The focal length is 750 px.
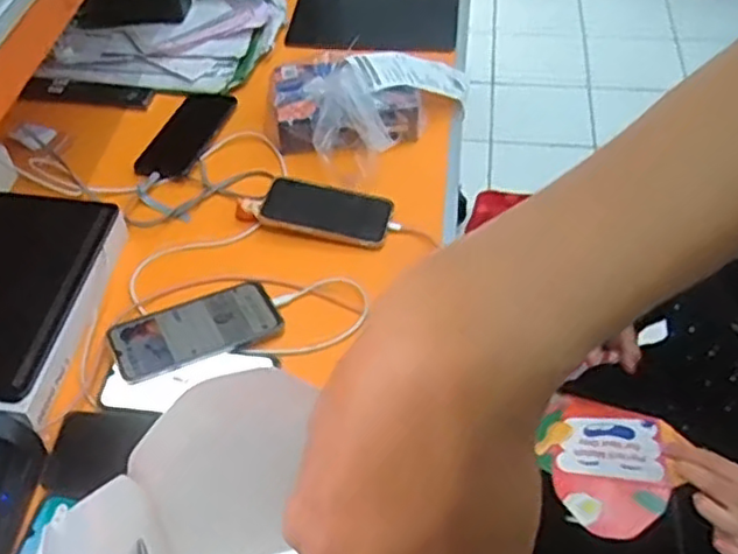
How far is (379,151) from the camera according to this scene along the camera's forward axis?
0.92m

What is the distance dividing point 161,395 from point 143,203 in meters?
0.29

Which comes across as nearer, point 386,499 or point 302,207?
point 386,499

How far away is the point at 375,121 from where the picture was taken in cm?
91.4

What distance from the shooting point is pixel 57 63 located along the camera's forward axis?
3.497ft

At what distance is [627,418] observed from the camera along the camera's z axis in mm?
726

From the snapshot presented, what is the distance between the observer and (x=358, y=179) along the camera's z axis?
0.90m

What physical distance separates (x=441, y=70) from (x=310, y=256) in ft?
1.09

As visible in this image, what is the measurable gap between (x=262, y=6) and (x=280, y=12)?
0.03 m

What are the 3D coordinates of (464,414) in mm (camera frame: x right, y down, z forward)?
(22, 32, 176)

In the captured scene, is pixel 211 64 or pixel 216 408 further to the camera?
pixel 211 64

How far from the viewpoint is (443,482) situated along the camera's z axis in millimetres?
180

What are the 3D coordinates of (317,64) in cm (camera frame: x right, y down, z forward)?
(-6.7, -27.7, 97.5)

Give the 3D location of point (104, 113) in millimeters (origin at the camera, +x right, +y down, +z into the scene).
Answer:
(-374, -231, 1037)

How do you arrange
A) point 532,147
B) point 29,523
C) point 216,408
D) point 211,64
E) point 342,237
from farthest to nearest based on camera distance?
1. point 532,147
2. point 211,64
3. point 342,237
4. point 29,523
5. point 216,408

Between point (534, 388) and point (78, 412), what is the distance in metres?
0.63

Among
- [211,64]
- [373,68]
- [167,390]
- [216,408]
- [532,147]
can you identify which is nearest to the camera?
[216,408]

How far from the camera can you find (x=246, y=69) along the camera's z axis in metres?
1.07

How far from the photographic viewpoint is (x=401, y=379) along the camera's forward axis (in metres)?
0.18

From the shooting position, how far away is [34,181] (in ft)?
2.92

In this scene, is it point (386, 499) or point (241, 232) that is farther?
point (241, 232)

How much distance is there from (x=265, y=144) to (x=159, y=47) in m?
0.27

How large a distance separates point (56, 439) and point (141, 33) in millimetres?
664
